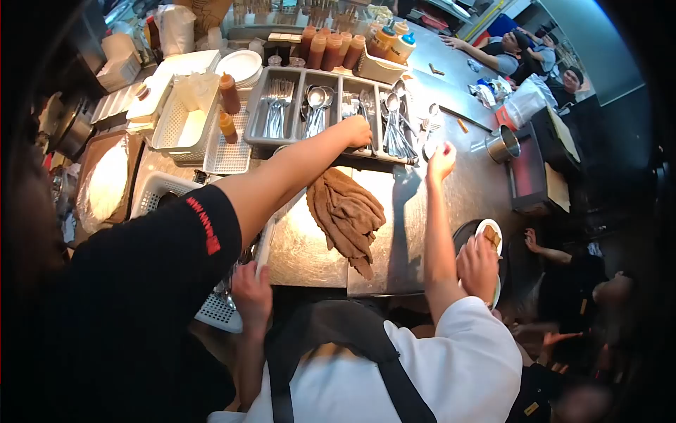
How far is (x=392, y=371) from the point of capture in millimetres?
205

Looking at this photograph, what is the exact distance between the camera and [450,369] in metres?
0.17

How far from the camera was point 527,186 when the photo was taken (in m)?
0.75

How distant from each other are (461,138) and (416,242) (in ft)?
1.88

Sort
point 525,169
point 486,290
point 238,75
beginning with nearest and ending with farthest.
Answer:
1. point 486,290
2. point 238,75
3. point 525,169

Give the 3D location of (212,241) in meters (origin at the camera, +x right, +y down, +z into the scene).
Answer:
(-0.132, 0.023, 0.191)

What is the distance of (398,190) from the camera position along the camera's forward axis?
673 mm

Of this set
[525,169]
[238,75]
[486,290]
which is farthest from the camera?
[525,169]

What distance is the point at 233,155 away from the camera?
55.4 cm

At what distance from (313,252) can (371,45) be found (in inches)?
27.67

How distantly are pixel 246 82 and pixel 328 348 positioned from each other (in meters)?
0.74

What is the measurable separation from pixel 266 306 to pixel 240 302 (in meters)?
0.05

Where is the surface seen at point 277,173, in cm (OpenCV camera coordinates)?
(-8.9, -6.1, 28.4)

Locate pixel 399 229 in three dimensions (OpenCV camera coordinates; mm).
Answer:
(179, 36, 667)

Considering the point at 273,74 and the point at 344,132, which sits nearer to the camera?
the point at 344,132

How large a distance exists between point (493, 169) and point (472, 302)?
856 millimetres

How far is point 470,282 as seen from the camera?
0.39 m

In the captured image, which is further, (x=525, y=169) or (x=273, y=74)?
(x=525, y=169)

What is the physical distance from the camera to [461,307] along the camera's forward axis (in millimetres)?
289

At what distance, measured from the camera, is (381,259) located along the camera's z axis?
0.63m

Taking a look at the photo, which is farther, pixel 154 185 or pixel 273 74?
pixel 273 74

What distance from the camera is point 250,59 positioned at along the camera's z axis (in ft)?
1.62

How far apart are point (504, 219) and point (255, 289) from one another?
3.394ft
